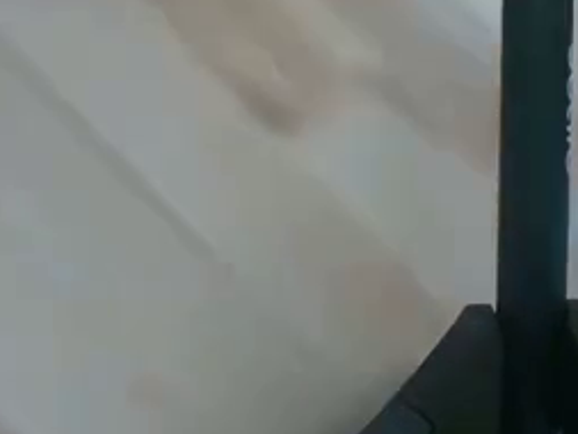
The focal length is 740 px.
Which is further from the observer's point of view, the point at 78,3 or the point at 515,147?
the point at 78,3

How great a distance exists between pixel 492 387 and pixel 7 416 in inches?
9.51

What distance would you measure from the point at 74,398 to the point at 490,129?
6.72 inches

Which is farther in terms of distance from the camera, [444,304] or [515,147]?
[444,304]

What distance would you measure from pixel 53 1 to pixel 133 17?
28 mm

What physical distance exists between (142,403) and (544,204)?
0.681ft

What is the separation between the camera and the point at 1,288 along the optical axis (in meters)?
0.281

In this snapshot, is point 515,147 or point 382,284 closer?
point 515,147

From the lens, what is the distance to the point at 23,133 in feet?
0.915

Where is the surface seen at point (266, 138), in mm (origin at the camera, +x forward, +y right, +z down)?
(264, -7, -27)

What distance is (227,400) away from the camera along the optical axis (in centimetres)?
26.8

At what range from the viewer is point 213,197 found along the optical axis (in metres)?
0.268

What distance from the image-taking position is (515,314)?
9.4 centimetres

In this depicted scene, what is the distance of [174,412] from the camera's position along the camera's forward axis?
27.2cm

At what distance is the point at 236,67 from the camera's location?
26.6 cm

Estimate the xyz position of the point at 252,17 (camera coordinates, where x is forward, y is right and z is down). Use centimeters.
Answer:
(26.4, -1.1, -6.9)

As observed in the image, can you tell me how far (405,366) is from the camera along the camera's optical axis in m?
0.257
